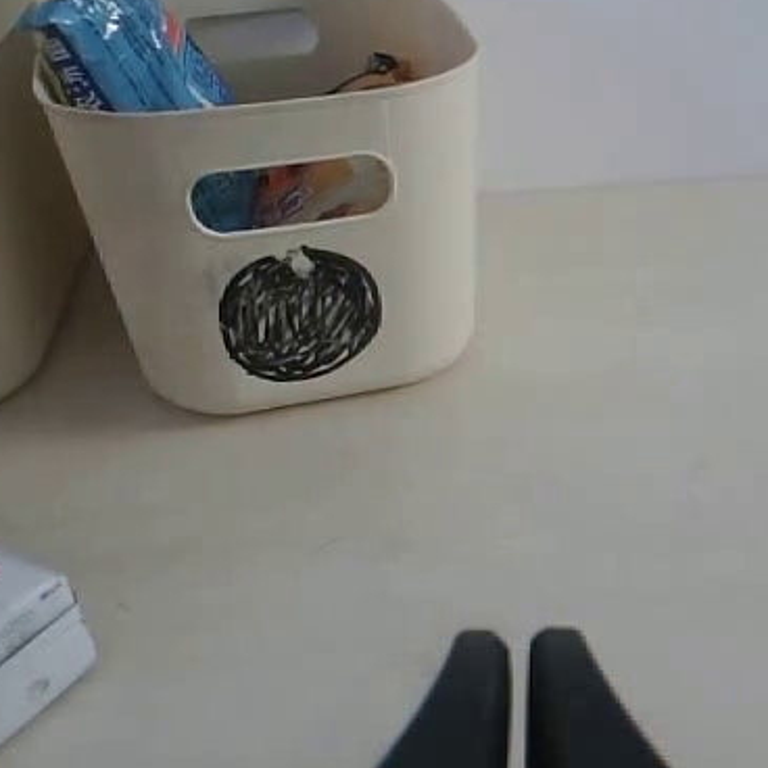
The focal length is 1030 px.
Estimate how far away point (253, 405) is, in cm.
46.1
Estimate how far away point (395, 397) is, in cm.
47.8
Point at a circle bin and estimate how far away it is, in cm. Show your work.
Location: (403, 255)
Edge pixels: (82, 202), (475, 174)
Apparent span = sqrt((475 - 82)^2 + (202 - 174)^2) = 394 px
Physical span: about 15.7 cm
Distance from the camera = focal length * physical span / apparent span = 1030 * 15.7 / 394 = 41.0 cm
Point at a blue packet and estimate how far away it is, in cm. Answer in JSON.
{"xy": [115, 53], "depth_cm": 41.7}
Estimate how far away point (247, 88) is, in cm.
60.3
